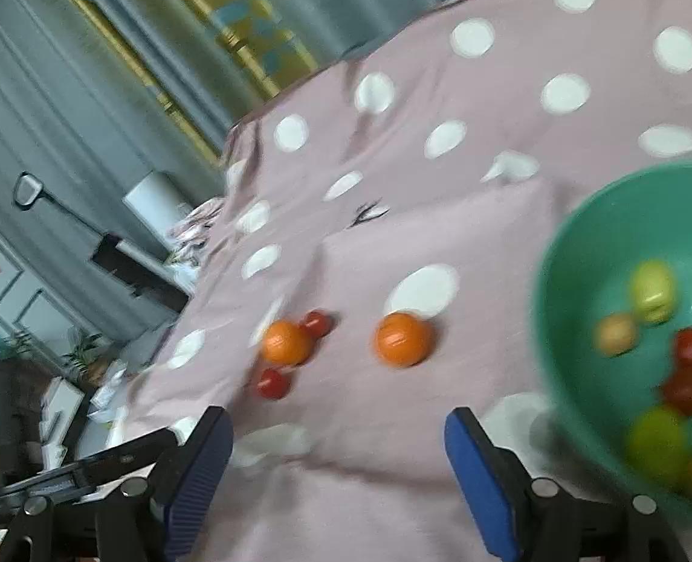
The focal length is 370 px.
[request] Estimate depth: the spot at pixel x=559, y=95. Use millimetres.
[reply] 414 millimetres
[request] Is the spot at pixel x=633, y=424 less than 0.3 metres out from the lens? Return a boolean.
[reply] true
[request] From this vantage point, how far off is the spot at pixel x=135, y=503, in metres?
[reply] 0.061 metres
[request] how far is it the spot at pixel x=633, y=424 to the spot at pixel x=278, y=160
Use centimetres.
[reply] 72.8 centimetres
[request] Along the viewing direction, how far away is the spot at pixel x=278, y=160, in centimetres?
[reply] 72.4 centimetres
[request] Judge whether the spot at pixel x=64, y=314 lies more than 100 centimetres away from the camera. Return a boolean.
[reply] true
